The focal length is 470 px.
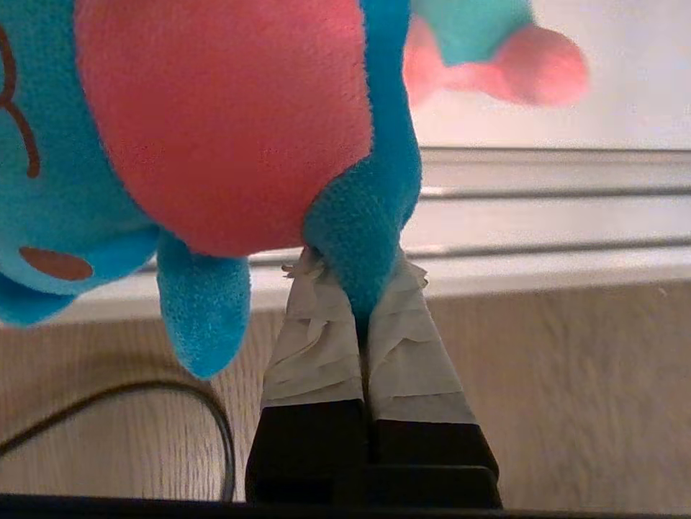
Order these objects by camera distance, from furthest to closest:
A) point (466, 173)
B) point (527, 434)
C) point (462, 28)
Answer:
point (527, 434), point (466, 173), point (462, 28)

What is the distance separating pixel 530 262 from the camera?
0.38m

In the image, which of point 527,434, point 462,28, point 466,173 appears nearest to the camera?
point 462,28

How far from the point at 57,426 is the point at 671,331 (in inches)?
24.28

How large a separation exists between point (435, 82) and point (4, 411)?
39.1 cm

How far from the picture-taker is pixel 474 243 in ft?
1.20

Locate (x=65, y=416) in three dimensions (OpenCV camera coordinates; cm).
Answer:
(-22.6, 12.6, 35.5)

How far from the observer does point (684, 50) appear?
1.246ft

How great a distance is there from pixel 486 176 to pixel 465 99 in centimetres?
5.9

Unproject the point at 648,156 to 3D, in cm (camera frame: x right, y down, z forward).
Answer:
(23.8, -8.2, 39.2)

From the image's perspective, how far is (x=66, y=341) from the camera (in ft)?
1.14

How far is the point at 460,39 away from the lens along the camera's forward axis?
0.26 m

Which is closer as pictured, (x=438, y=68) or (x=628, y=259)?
(x=438, y=68)

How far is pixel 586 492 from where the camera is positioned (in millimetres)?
539

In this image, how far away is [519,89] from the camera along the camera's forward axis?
0.878 feet

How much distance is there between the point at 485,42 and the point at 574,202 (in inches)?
6.89

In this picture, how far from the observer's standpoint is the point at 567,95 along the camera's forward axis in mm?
259

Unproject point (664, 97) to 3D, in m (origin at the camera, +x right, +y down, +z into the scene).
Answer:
(0.243, -0.124, 0.383)

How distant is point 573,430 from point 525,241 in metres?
0.26

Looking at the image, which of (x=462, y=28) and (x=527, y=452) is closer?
(x=462, y=28)

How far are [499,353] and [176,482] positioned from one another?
325 mm

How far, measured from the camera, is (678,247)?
0.43m

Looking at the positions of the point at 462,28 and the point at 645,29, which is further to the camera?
the point at 645,29
